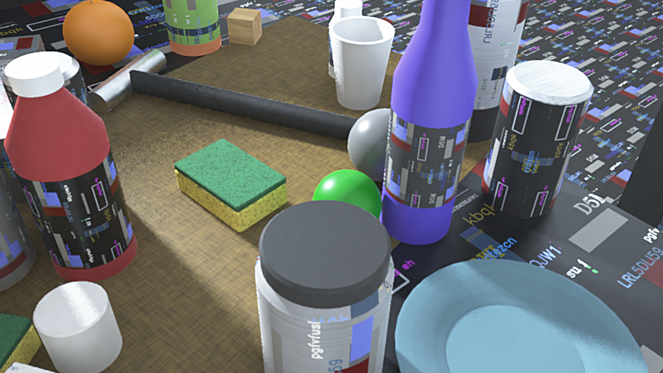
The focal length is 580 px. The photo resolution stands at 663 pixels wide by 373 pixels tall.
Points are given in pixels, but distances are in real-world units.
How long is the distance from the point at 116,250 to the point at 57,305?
3.00 inches

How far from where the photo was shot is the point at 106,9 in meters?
0.667

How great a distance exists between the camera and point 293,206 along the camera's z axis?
0.329 m

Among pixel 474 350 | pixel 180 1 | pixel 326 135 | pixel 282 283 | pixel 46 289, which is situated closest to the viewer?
pixel 282 283

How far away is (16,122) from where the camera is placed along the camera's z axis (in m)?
0.369

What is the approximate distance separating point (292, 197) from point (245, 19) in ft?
1.040

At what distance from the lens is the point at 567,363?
1.276ft

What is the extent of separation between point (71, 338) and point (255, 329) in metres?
0.119

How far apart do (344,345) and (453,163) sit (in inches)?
7.18

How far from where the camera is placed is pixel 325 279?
11.31 inches

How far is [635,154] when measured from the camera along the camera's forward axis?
217.2 centimetres

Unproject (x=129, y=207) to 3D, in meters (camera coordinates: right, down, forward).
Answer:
(-0.176, 0.018, 0.508)

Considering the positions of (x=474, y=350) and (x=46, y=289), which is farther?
(x=46, y=289)

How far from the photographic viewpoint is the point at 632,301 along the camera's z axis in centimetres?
43.7

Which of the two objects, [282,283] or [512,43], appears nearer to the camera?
[282,283]

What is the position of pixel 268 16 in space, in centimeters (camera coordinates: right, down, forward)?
(-8.9, -24.1, 82.8)

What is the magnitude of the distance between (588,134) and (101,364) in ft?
7.348

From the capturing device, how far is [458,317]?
1.367 feet

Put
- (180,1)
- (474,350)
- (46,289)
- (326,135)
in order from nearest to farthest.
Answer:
1. (474,350)
2. (46,289)
3. (326,135)
4. (180,1)

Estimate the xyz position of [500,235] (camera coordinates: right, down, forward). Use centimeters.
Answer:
(14.3, 4.1, 49.0)

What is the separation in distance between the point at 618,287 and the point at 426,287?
0.155 m

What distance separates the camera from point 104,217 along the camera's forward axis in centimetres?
41.6

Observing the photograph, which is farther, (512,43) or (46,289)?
(512,43)
